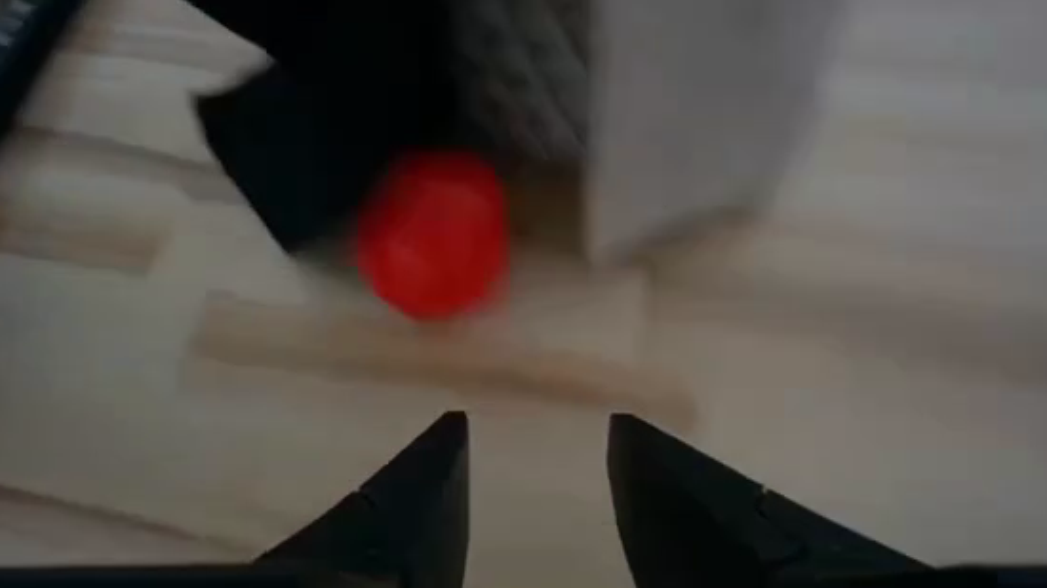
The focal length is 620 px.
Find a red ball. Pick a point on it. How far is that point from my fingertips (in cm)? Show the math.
Where the fingertips would meet: at (541, 448), depth ≈ 11.0 cm
Red ball: at (427, 229), depth ≈ 20.8 cm
Ahead = object depth − fingertip depth = 20.8 − 11.0 = 9.8 cm
Right of the fingertips ≈ -2.9 cm
Down from the fingertips ≈ -5.7 cm
Straight-line distance = √(ahead² + right² + down²) = √(9.8² + (-2.9)² + (-5.7)²) = 11.7 cm
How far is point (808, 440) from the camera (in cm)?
22.5
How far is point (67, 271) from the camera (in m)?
0.266
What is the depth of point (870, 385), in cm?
23.1
